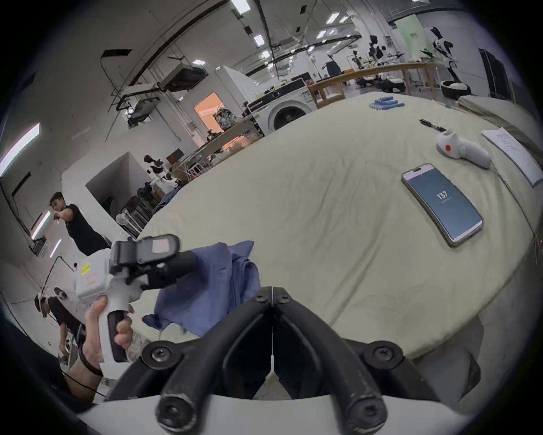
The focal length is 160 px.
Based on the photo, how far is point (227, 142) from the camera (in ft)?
5.524

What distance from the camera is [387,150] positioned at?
0.936 feet

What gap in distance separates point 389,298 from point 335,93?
2949 millimetres

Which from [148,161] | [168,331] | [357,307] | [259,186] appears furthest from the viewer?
[148,161]

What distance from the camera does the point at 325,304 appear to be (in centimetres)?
16.7

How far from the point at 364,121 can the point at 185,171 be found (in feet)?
17.175

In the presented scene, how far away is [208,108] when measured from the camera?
536.2cm

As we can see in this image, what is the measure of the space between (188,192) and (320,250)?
3.375ft

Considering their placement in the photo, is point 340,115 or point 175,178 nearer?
point 340,115

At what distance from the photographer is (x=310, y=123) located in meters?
0.719

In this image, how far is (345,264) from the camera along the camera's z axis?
0.618ft

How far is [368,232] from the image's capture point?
19.8 cm

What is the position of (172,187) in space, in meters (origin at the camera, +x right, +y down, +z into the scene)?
(-2.706, -0.828, 3.850)

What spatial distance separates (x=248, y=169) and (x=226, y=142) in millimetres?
1308

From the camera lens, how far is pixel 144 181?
4.348 meters

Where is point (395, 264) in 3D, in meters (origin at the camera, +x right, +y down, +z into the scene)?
(0.148, 0.055, 0.149)

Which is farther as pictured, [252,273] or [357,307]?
[252,273]

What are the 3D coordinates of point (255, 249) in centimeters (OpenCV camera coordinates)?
(-3.0, 6.0, 29.8)

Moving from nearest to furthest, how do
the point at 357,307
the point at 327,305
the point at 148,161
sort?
the point at 357,307
the point at 327,305
the point at 148,161

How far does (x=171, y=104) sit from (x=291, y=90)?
6.327 metres

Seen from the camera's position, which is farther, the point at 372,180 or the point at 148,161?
the point at 148,161

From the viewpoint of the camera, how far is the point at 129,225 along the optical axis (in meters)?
3.355

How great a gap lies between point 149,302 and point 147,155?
437.6cm
